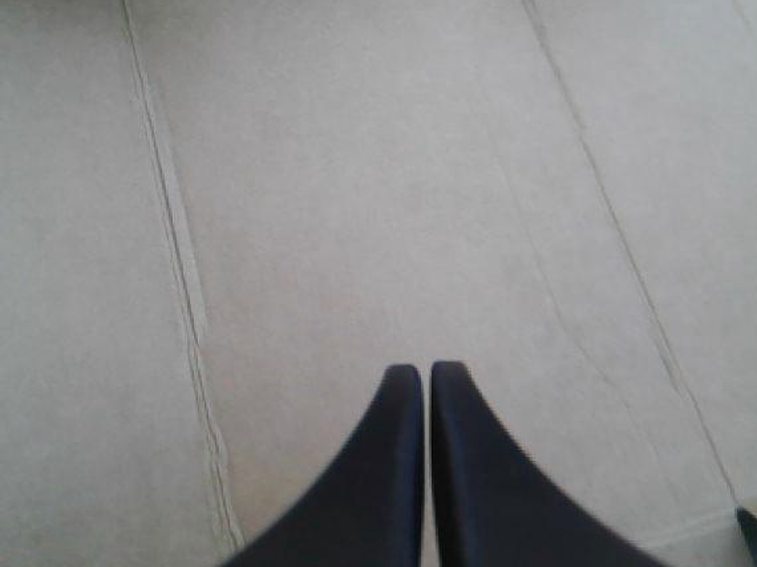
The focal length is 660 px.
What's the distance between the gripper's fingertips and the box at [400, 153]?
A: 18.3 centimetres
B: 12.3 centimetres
A: 18.3 centimetres
